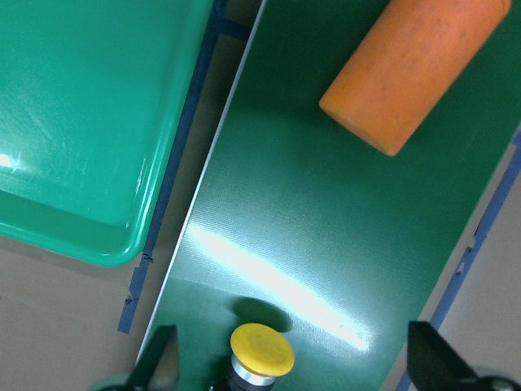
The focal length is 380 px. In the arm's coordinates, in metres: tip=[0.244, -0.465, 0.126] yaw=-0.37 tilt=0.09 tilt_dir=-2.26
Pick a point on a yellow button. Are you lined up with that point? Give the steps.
Yellow button: at (259, 346)
Spot straight below the gripper: (286, 276)
Offset right in the picture ≈ -0.016 m
Offset up in the picture ≈ -0.038 m
Picture right, in the arm's axes = (cos(yaw), sin(yaw)) = (cos(-0.37), sin(-0.37)) = (0.932, -0.362)
Picture up, in the arm's axes = (-sin(yaw), cos(yaw)) = (0.362, 0.932)
Move = offset right * picture right + offset up * picture up = -0.016 * (0.932, -0.362) + (-0.038) * (0.362, 0.932) = (-0.029, -0.030) m
Target = tip + move = (0.244, -0.465) + (-0.029, -0.030) = (0.215, -0.495) m
Length of the move = sqrt((-0.029)^2 + (-0.030)^2) = 0.042 m
Lined up (within 0.02 m)? 0.042 >= 0.02, so no
